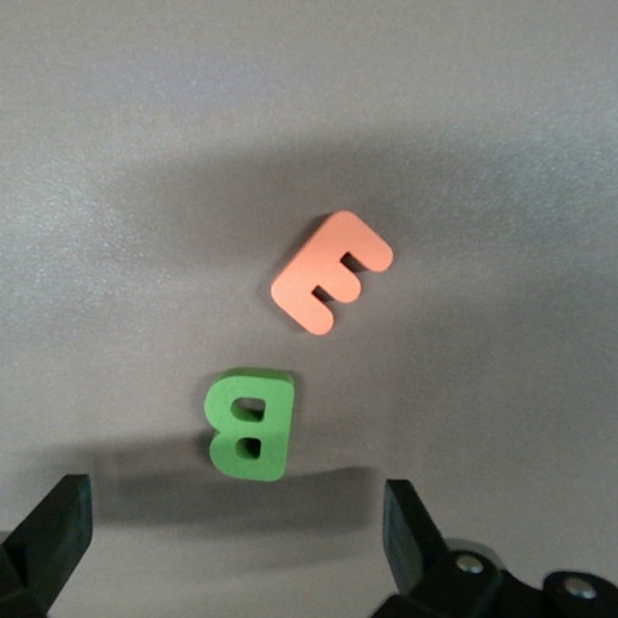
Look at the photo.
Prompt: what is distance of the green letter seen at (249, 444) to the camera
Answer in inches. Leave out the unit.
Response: 6.0

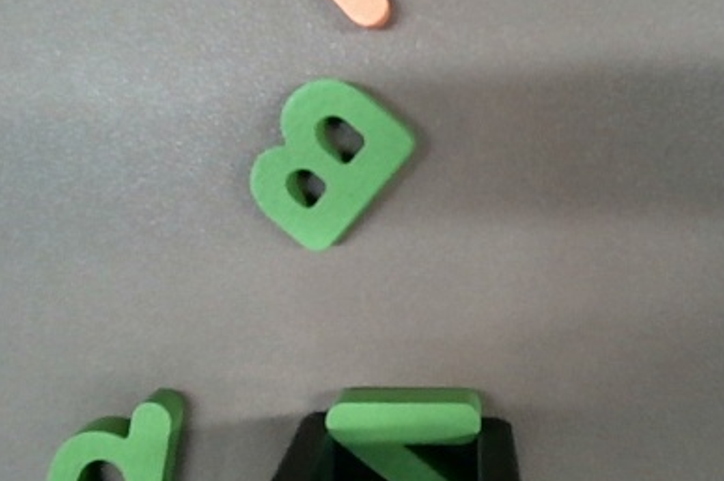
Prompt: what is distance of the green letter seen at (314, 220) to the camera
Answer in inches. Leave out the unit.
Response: 5.8

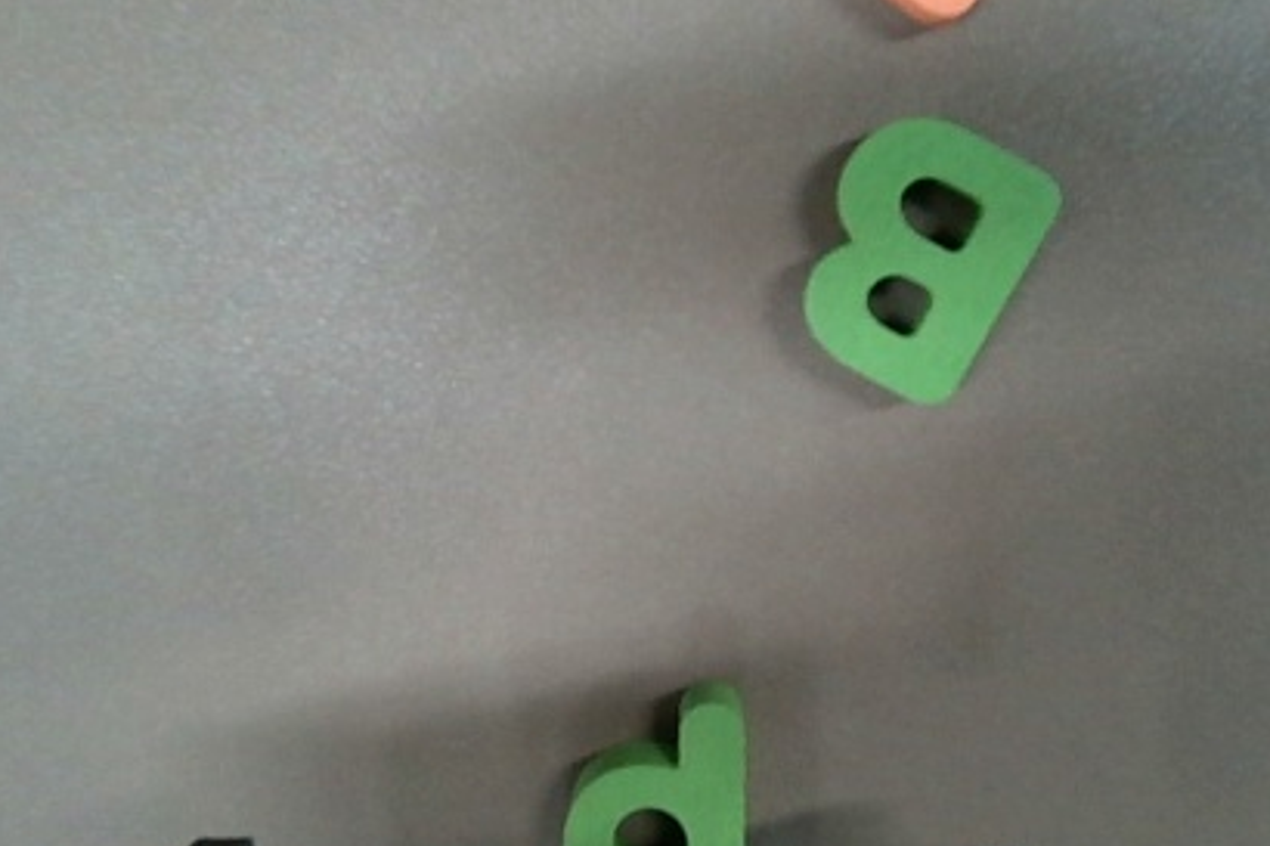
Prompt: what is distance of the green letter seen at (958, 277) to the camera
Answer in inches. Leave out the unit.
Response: 5.8

